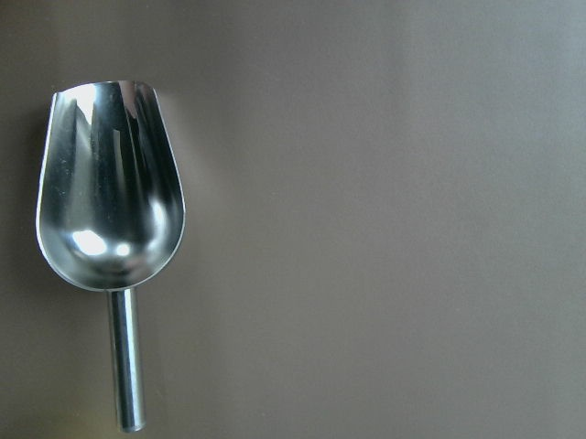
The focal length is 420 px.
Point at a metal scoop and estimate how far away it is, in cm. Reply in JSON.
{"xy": [111, 209], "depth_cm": 30.2}
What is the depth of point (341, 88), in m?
0.317
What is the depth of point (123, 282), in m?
0.283
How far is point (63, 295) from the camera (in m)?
0.326
